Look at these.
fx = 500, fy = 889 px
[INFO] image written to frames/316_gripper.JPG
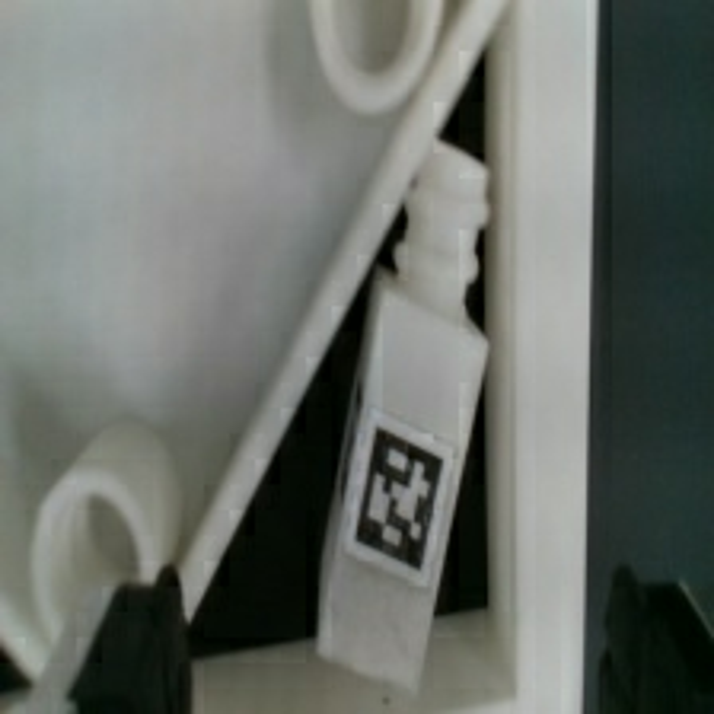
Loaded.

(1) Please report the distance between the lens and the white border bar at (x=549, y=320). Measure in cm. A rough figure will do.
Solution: 14
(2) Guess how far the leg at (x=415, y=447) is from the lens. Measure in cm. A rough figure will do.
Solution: 14
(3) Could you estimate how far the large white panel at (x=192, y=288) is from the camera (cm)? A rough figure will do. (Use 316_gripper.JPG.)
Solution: 16
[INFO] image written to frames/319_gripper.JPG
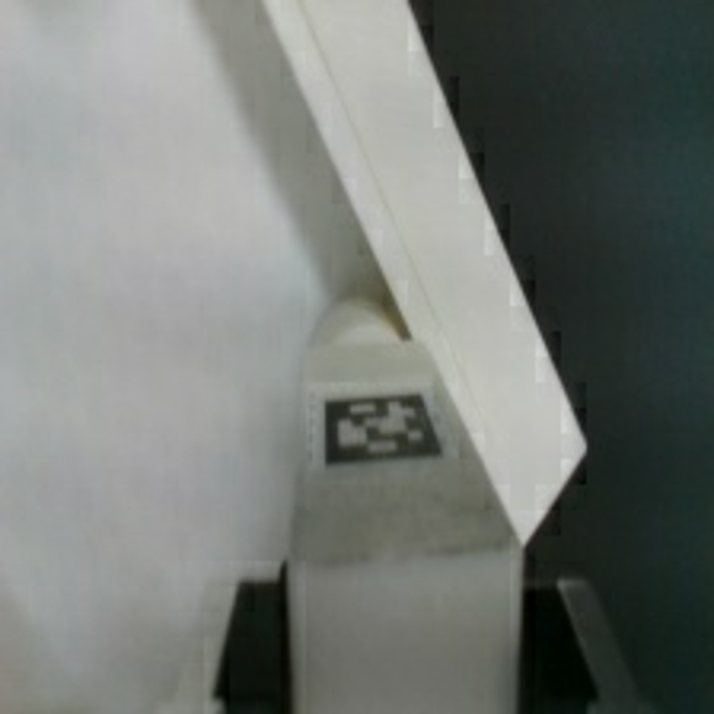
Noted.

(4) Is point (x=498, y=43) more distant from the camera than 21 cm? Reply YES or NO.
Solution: NO.
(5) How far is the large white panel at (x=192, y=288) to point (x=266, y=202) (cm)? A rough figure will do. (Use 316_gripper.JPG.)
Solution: 3
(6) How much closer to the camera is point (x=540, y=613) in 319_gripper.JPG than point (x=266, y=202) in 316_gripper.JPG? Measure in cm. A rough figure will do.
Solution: 8
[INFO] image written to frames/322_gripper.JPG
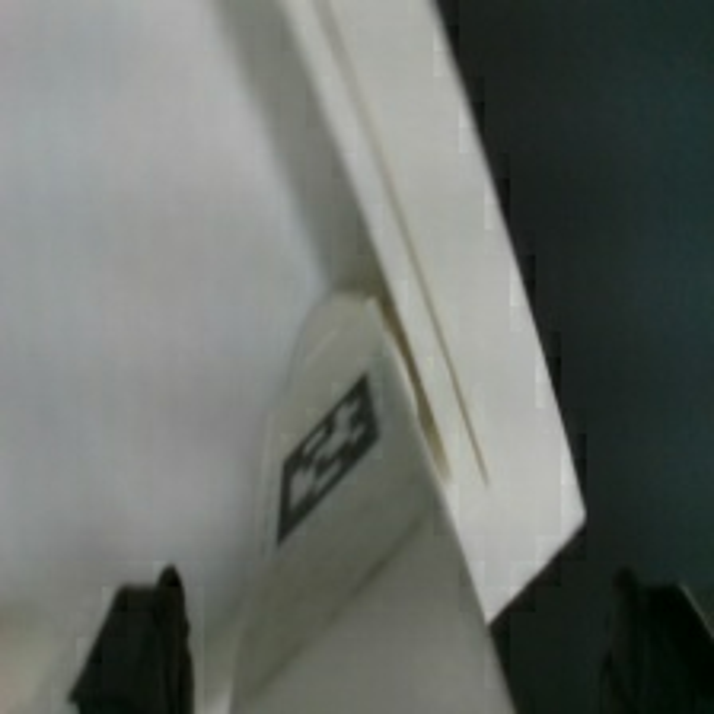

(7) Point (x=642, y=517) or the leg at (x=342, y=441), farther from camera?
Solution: point (x=642, y=517)
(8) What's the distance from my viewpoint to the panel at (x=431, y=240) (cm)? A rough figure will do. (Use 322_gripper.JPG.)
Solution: 12
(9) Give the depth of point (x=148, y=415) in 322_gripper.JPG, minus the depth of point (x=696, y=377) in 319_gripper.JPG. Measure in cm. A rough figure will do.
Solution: -3
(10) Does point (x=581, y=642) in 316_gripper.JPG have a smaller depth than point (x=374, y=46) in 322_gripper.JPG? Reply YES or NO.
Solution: NO.
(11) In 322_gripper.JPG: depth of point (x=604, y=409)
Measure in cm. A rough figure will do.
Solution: 16
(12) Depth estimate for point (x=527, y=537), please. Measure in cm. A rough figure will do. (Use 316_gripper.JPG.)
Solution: 15
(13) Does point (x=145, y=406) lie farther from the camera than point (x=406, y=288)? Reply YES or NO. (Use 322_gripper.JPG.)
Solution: YES.
